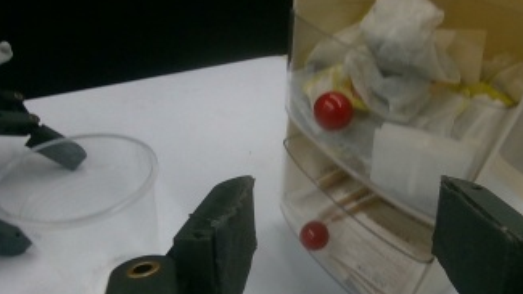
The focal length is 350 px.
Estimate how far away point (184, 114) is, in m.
0.397
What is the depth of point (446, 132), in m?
0.128
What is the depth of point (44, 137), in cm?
28.5
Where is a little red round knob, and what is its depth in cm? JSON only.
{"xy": [314, 235], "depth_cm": 19.9}
